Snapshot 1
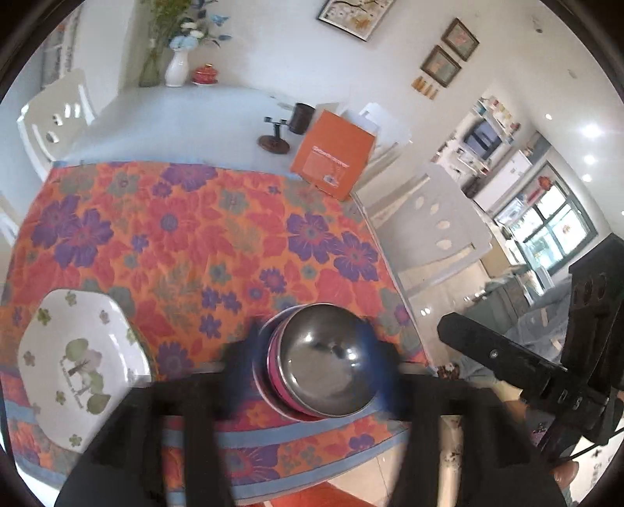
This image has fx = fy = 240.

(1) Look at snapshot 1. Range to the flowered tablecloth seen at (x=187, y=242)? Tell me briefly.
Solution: About 30.0 centimetres from the camera.
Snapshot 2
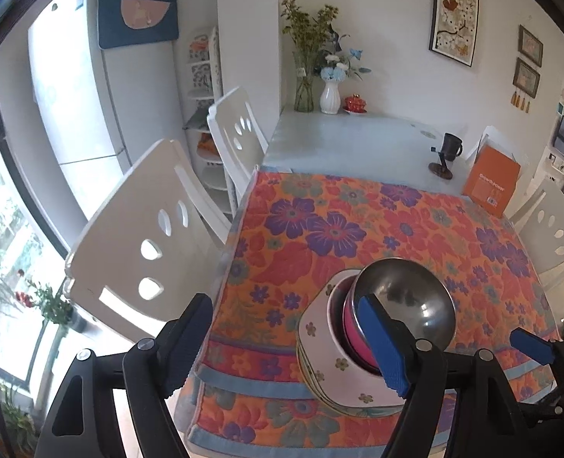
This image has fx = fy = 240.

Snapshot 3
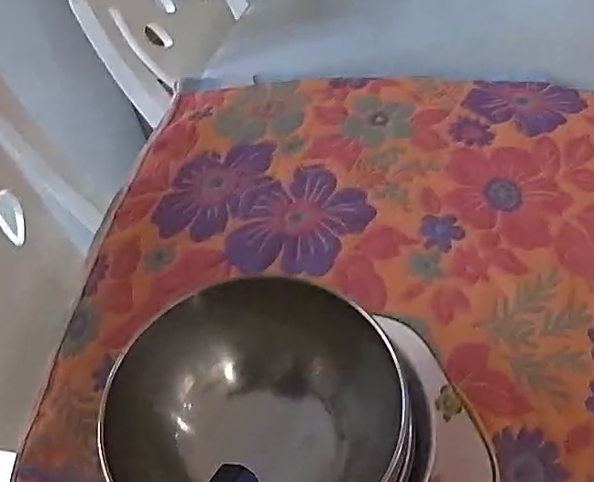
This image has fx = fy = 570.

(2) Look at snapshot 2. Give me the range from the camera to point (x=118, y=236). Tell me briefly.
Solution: Point (x=118, y=236) sits about 24.4 centimetres away.
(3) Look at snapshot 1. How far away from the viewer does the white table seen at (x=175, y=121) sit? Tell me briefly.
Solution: About 46.4 centimetres from the camera.
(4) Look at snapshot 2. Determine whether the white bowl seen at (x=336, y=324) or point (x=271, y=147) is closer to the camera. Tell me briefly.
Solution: The white bowl seen at (x=336, y=324).
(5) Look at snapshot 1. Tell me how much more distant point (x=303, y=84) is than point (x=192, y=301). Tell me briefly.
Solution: Point (x=303, y=84) sits 55.7 centimetres further back.
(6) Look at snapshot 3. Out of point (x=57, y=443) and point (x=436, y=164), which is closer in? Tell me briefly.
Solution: Closer: point (x=57, y=443)
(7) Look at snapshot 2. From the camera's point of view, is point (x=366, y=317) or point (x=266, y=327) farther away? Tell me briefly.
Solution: Point (x=266, y=327) is deeper.
